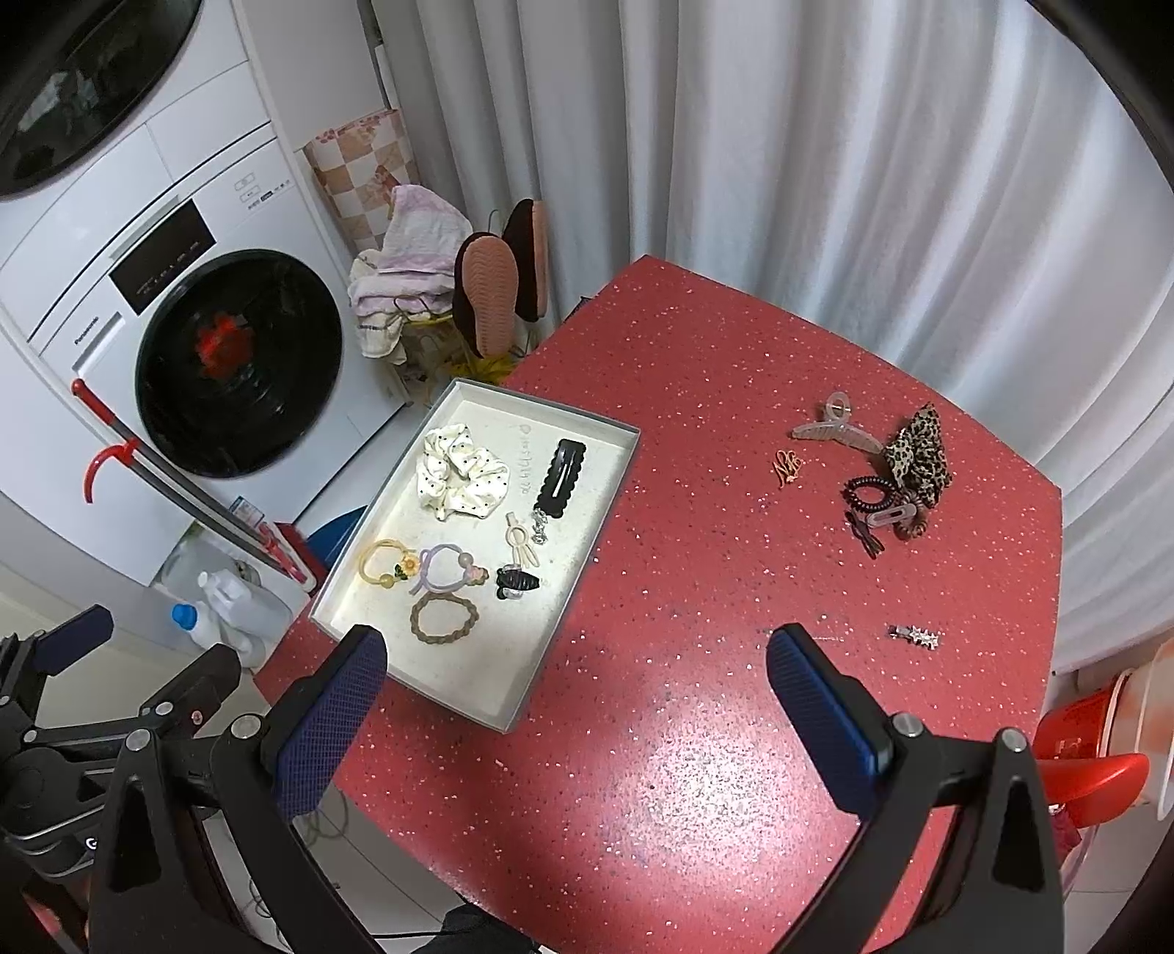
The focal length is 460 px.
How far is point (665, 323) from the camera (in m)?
0.542
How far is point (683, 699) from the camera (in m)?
0.337
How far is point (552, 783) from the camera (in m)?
0.312
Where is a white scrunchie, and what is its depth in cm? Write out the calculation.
Pixel: (458, 475)
Opposite edges: (460, 424), (464, 512)
Span in pixels = sqrt((464 - 460)^2 + (512 - 424)^2) = 88 px
Real span ≈ 8.5 cm
Depth = focal length * real span / span in pixels = 460 * 8.5 / 88 = 44.4 cm
